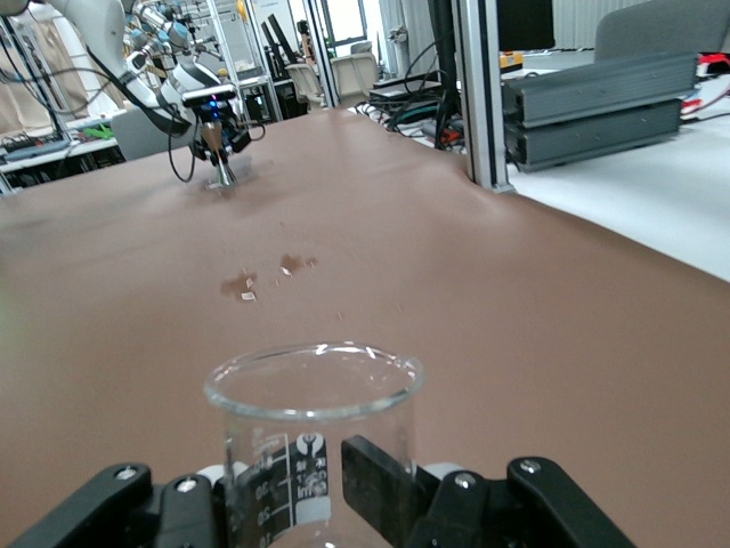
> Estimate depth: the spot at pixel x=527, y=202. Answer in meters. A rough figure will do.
0.55 m
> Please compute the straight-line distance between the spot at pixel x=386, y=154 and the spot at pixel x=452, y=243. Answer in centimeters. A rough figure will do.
46 cm
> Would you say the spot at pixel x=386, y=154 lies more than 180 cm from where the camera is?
No
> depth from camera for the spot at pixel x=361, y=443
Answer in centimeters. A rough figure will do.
11 cm
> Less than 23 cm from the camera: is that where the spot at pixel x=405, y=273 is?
No
